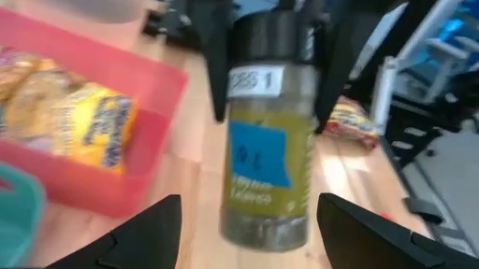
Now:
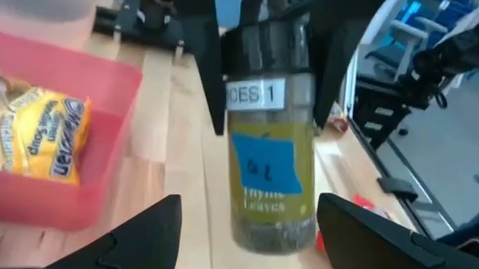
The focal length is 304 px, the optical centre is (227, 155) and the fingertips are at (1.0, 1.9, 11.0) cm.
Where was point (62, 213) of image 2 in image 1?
[110, 201]
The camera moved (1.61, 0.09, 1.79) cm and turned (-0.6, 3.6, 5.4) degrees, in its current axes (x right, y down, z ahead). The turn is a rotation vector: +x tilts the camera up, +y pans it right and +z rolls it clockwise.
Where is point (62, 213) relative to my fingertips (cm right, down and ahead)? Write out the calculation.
In image 1: (110, 201)
Lens distortion: small
Corrected for the turn = (110, 201) rotated by (0.6, -3.6, -5.4) degrees = (93, 211)
Shift in x = 93 - 62 = 31 px
Pixels from centre = 93 - 227 = -134 px
Depth = (focal length × move right - pixels from centre × move ahead) / shift = (304 × 1.61 - (-134) × 1.79) / 31 = (489.44 - (-239.86)) / 31 = 729.3 / 31 = 23.5 cm
Right of the camera = (x - centre x) × depth / focal length = (62 - 227) × 23.5 / 304 = -12.8 cm
Down from the camera = (y - centre y) × depth / focal length = (213 - 155) × 23.5 / 304 = 4.5 cm
From the fingertips = (right, down, depth) - fingertips = (-12.8, 4.5, 23.5) - (1.0, 1.9, 11.0) = (-13.8, 2.6, 12.5) cm
Would closing now pinch that exact spot? no
